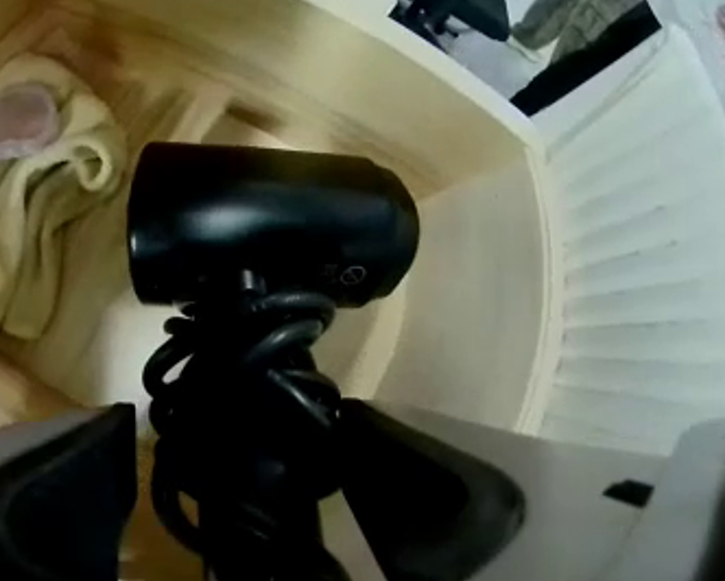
How far off is the point at x=322, y=285 from whoever took this picture, in cm? -> 11.7 cm
So which is further, the point at x=512, y=84 or the point at x=38, y=22? -> The point at x=512, y=84
Work out which of the point at x=180, y=536 and the point at x=16, y=324 is closer to the camera. -> The point at x=180, y=536
